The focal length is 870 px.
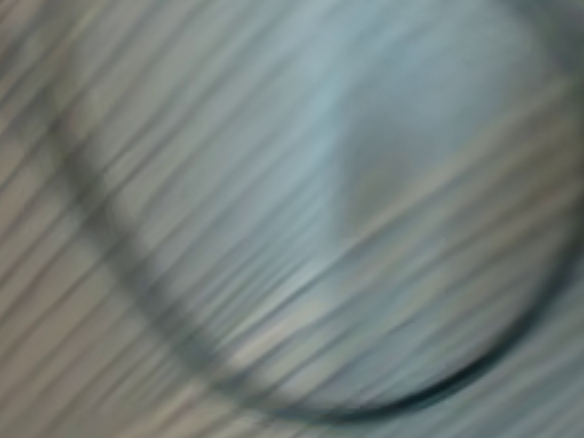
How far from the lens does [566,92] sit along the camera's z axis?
249 millimetres

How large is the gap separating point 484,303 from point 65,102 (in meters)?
0.15

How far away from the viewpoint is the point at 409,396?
27.6 cm

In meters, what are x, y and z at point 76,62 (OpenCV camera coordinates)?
(-0.068, -0.050, 0.281)

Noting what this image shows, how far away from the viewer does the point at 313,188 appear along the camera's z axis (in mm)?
271

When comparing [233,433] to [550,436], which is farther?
[233,433]

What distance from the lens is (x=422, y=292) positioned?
26.9 cm

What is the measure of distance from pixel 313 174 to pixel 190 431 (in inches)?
3.82

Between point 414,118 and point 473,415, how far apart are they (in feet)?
0.31

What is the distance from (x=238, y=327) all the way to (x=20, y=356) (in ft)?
0.26

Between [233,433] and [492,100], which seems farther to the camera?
[233,433]

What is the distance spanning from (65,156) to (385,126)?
105 mm

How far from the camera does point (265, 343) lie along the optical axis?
283mm

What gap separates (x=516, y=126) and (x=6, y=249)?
0.17m

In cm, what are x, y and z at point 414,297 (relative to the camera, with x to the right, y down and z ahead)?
(3.9, 2.4, 27.0)

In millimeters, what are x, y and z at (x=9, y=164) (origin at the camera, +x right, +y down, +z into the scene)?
(-93, -18, 292)

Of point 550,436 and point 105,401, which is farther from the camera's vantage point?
point 105,401

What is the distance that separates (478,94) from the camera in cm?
25.5

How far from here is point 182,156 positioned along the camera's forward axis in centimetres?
27.9

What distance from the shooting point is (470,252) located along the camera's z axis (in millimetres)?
263

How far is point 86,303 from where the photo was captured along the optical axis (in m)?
0.29
